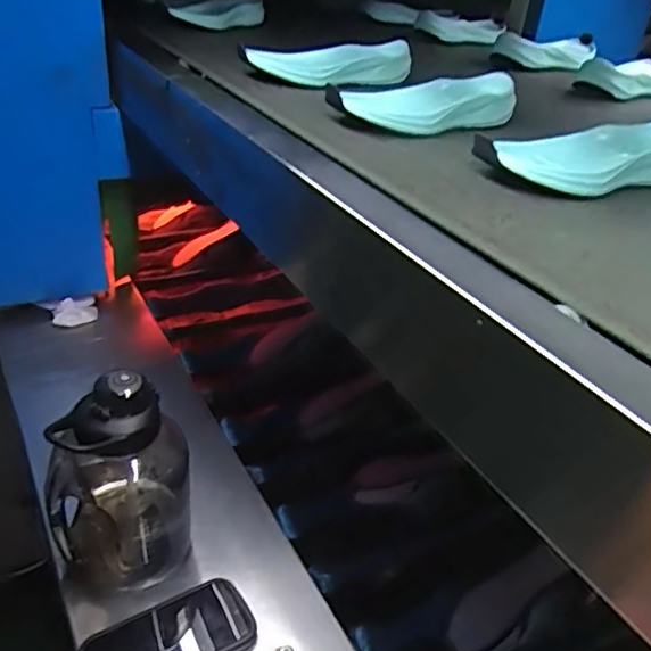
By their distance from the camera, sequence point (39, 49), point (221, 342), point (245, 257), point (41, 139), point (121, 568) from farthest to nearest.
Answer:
point (245, 257) → point (221, 342) → point (41, 139) → point (39, 49) → point (121, 568)

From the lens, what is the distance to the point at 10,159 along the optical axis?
1055 millimetres

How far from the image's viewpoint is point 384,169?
1.826 feet

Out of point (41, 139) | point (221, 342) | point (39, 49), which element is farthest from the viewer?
point (221, 342)

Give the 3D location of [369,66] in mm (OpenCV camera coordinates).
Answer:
(54, -318, 822)

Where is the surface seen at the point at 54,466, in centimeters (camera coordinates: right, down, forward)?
(-25.5, 13.2, 60.1)

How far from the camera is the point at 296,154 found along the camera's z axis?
0.550m

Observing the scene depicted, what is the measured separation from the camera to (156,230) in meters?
1.525

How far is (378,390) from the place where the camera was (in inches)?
38.12

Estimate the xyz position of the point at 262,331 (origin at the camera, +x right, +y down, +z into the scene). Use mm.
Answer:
(-116, 12, 1193)

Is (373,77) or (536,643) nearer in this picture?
(536,643)

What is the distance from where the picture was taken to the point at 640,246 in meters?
0.469

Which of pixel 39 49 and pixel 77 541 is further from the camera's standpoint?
pixel 39 49

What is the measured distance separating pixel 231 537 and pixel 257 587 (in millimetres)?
71

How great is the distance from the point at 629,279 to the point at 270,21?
970 mm

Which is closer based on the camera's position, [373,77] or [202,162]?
[202,162]

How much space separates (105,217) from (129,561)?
0.681 m

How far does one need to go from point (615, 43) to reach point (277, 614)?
1355mm

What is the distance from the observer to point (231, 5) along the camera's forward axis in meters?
1.109

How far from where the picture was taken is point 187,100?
0.708m

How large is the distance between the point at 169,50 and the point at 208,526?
768mm

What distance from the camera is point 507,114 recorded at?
0.707m

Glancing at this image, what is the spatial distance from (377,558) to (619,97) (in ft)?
2.291
